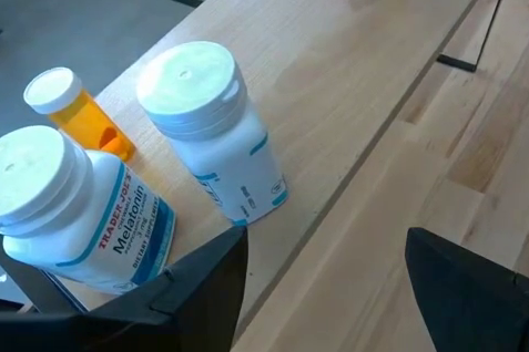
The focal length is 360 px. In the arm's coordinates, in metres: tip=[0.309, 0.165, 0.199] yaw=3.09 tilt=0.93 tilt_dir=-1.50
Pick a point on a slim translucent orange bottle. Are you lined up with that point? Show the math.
Slim translucent orange bottle: at (57, 96)
Going straight down, the gripper lands at: (359, 346)
Gap right in the picture ≈ -0.134 m
Gap up in the picture ≈ 0.088 m
Picture right, in the arm's axes = (cos(yaw), sin(yaw)) = (cos(3.09), sin(3.09)) = (-0.999, 0.052)
Picture up, in the arm's axes = (-sin(yaw), cos(yaw)) = (-0.052, -0.999)
Move = gap right * picture right + gap up * picture up = -0.134 * (-0.999, 0.052) + 0.088 * (-0.052, -0.999) = (0.129, -0.095) m
Goal = tip + move = (0.309, 0.165) + (0.129, -0.095) = (0.438, 0.070) m
Length of the move = sqrt(0.129^2 + (-0.095)^2) = 0.160 m
Lined up (within 0.02 m)? 0.160 >= 0.02, so no
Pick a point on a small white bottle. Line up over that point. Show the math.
Small white bottle: at (192, 92)
Going straight down, the gripper lands at: (359, 346)
Gap right in the picture ≈ -0.047 m
Gap up in the picture ≈ 0.054 m
Picture right, in the arm's axes = (cos(yaw), sin(yaw)) = (cos(3.09), sin(3.09)) = (-0.999, 0.052)
Picture up, in the arm's axes = (-sin(yaw), cos(yaw)) = (-0.052, -0.999)
Move = gap right * picture right + gap up * picture up = -0.047 * (-0.999, 0.052) + 0.054 * (-0.052, -0.999) = (0.044, -0.056) m
Goal = tip + move = (0.309, 0.165) + (0.044, -0.056) = (0.353, 0.109) m
Length of the move = sqrt(0.044^2 + (-0.056)^2) = 0.071 m
Lined up to begin with (within 0.02 m)? 0.071 >= 0.02, so no
